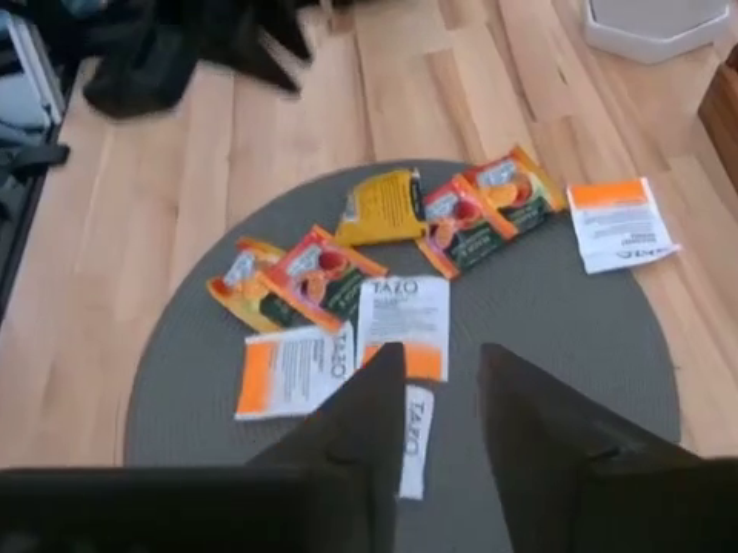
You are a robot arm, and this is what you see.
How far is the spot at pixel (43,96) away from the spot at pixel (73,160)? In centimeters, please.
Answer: roughly 10.1 cm
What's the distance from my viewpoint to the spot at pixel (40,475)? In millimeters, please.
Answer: roughly 36 mm
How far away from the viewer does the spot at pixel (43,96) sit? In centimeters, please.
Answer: roughly 55.9 cm
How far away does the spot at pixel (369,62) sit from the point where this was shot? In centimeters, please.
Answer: roughly 51.4 cm
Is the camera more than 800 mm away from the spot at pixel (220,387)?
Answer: no
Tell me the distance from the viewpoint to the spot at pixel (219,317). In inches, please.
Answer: roughly 15.3 in
